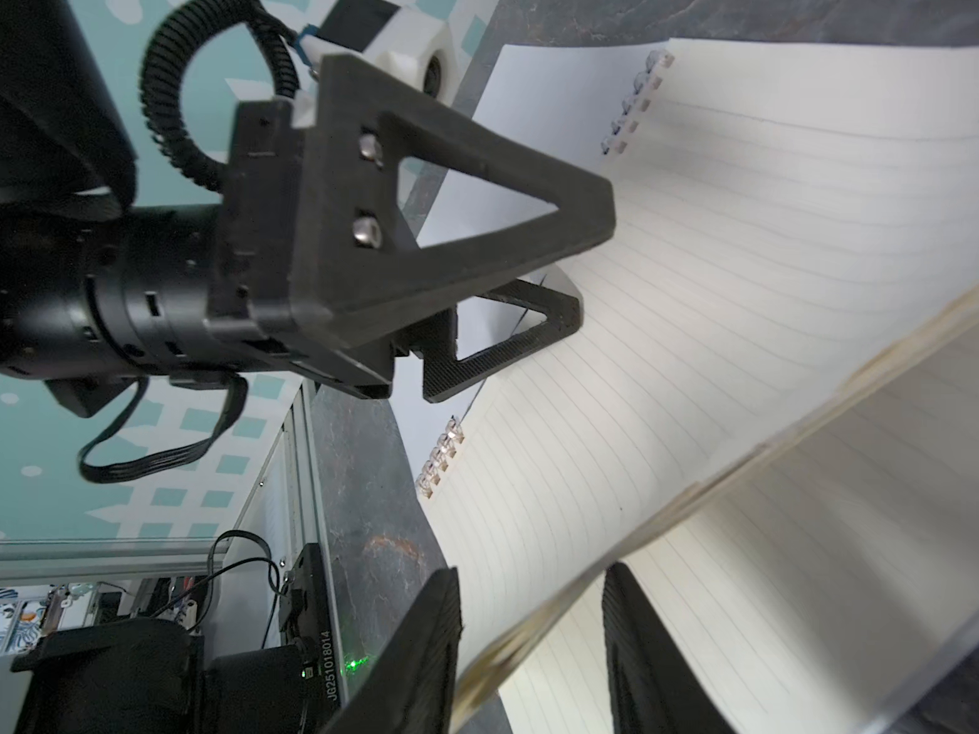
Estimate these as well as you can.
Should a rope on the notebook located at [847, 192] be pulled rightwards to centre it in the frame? No.
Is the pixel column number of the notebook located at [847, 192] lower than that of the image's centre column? No.
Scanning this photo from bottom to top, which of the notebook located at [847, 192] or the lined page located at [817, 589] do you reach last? The notebook.
